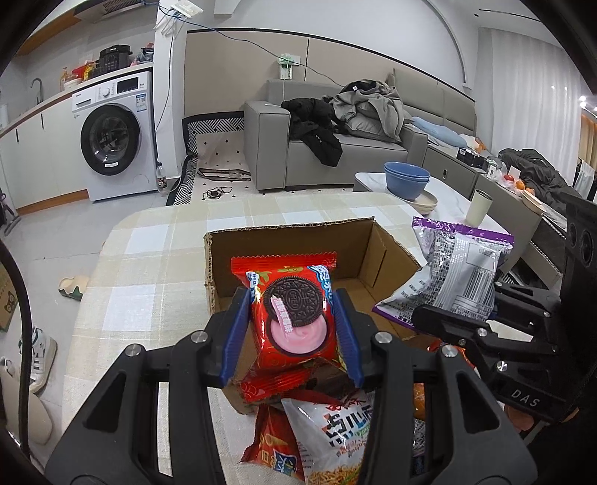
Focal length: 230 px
Can you tell how far the spot at pixel (405, 270) is from the camera? (in feet)
Answer: As far as I can tell, the spot at pixel (405, 270) is 0.9 feet from the camera.
i need the depth for the spot at pixel (399, 71)
(in feet)
Answer: In this image, the depth of the spot at pixel (399, 71) is roughly 7.9 feet.
What's the depth of the spot at pixel (337, 128) in this frame? (in feet)
Answer: Relative to the camera, the spot at pixel (337, 128) sits at a depth of 6.8 feet.
